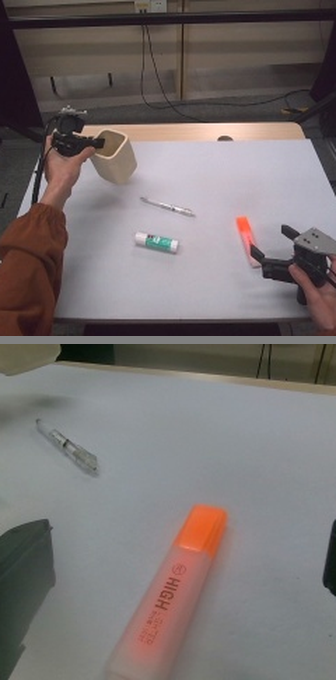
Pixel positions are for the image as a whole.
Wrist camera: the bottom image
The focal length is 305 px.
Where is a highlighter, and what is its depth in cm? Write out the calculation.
Position in the image: (172, 589)
Edges: (150, 586), (195, 608)
Size in pixels = √((195 - 150)² + (608 - 586)²) = 50 px
True size ≈ 2.4 cm
Distance = focal length × true size / size in pixels = 305 × 2.4 / 50 = 14.6 cm
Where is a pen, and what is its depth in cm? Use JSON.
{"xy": [69, 447], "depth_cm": 28.3}
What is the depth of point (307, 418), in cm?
31.4
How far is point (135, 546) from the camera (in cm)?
19.1
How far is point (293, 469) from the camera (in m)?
0.244
